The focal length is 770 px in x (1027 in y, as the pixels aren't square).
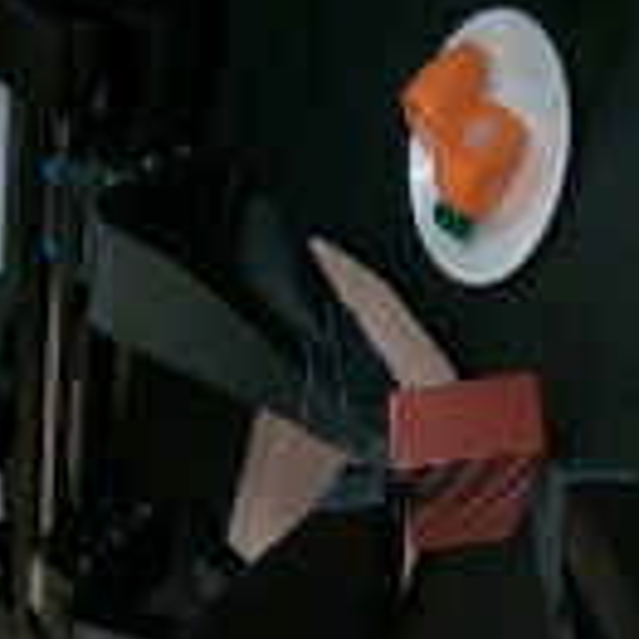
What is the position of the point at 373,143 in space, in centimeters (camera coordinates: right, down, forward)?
(3.3, -7.8, 45.9)

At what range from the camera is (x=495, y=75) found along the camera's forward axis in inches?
14.47

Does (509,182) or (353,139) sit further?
(353,139)

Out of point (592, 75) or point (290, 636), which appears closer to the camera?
point (290, 636)

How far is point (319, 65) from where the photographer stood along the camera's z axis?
0.505m

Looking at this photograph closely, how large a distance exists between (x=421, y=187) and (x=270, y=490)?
0.633 feet

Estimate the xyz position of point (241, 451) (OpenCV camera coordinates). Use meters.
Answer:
(-0.054, 0.071, 0.557)

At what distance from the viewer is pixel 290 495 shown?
50.2cm

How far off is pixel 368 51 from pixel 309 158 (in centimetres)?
6.9

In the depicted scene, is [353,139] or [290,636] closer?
[290,636]

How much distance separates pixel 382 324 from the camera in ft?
1.417

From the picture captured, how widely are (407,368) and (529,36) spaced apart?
0.469 feet

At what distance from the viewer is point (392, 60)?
0.448 meters

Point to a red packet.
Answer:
(465, 431)

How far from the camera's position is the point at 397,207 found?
43.9 centimetres

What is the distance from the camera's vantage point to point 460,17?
1.329ft

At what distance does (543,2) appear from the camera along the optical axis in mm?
362

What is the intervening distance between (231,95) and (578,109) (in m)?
0.312
